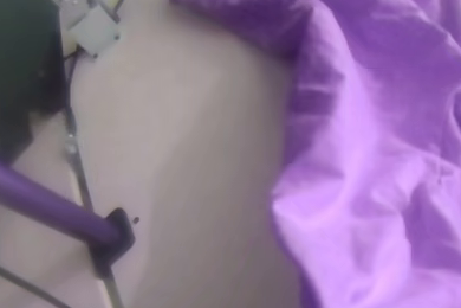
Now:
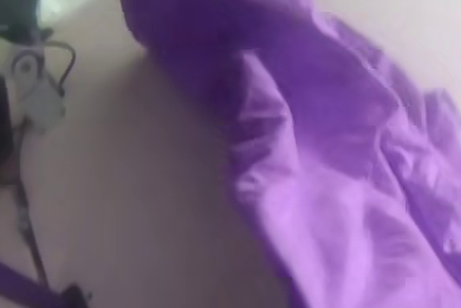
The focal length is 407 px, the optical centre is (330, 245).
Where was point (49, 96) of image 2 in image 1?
[101, 22]
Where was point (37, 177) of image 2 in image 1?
[87, 102]
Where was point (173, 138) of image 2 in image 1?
[234, 53]
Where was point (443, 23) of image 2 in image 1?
out of view
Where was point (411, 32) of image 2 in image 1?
out of view
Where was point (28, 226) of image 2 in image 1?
[75, 151]
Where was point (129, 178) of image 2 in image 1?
[185, 96]
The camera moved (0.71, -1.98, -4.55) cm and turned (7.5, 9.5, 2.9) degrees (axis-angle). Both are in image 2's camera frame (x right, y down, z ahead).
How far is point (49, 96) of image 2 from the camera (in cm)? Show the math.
Same point in image 1: (101, 22)
Lens distortion: too large to triangulate
Depth by eye ≈ 44.7 cm
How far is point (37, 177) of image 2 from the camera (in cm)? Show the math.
Same point in image 1: (87, 102)
Lens distortion: too large to triangulate
Depth by eye ≈ 43.3 cm
